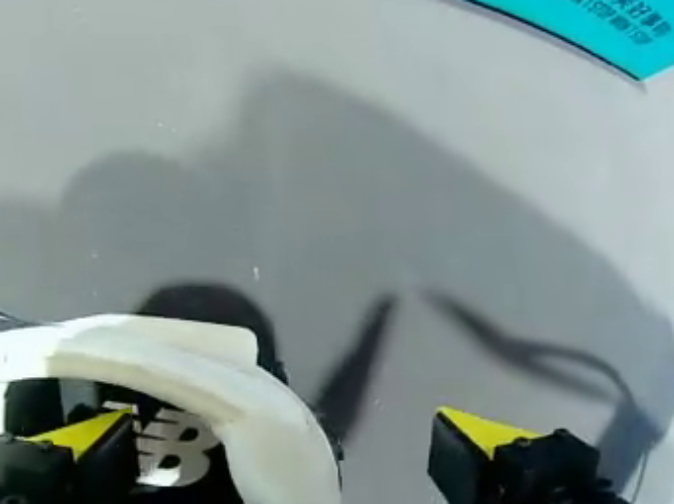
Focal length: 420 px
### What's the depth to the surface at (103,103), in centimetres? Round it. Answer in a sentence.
The surface at (103,103) sits 17 centimetres from the camera.

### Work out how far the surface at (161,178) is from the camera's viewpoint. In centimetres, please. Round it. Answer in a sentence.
Looking through the camera, the surface at (161,178) is about 18 centimetres away.

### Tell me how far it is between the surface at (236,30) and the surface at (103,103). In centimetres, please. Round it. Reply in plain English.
Straight-line distance, the surface at (236,30) to the surface at (103,103): 8 centimetres.

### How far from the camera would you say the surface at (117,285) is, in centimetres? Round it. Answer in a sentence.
Along the camera's viewing axis, the surface at (117,285) is 17 centimetres out.

